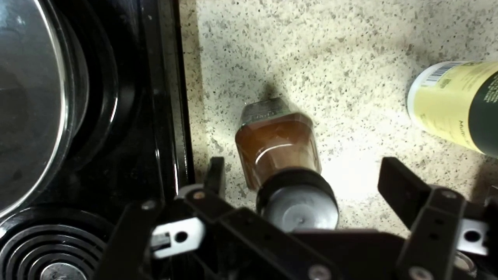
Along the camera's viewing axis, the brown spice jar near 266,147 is 19.9 centimeters out.
